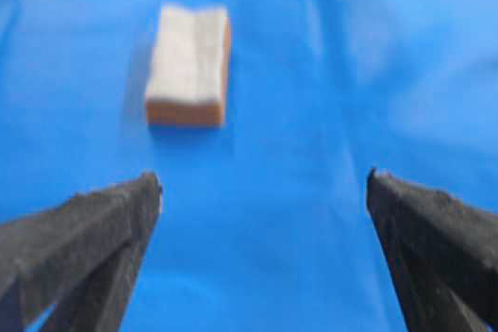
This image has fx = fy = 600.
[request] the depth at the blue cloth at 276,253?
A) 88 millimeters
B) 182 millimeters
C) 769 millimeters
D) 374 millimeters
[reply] D
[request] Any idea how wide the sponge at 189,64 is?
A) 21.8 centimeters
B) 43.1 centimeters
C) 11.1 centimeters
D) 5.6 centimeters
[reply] D
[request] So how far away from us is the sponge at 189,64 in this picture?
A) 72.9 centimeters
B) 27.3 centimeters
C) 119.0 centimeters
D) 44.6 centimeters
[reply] D
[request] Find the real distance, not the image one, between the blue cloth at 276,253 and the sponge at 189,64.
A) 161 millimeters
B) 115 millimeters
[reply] A
